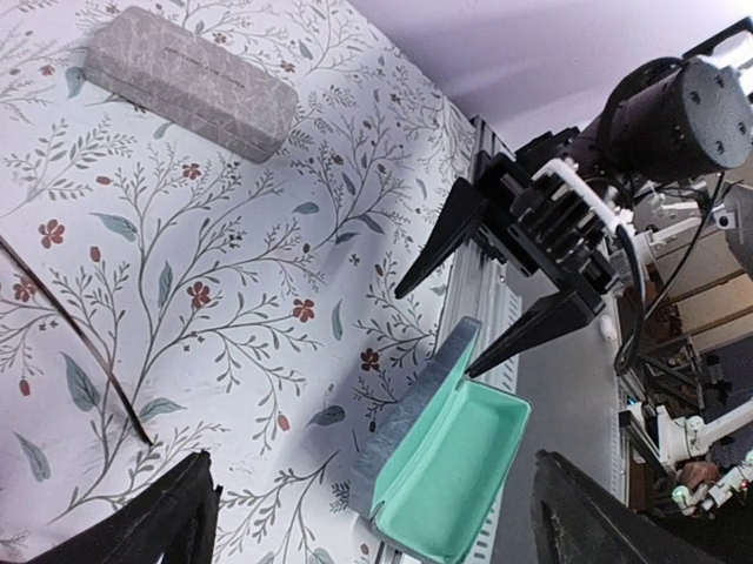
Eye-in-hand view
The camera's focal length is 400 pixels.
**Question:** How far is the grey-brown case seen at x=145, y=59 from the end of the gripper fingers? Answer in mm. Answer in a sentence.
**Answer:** The distance separating the grey-brown case from the fingertips is 272 mm.

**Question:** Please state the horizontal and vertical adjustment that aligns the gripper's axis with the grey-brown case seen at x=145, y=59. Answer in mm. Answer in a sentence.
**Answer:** The in-plane displacement from the gripper axis to the grey-brown case seen at x=145, y=59 amounts to 151 mm left and 127 mm up.

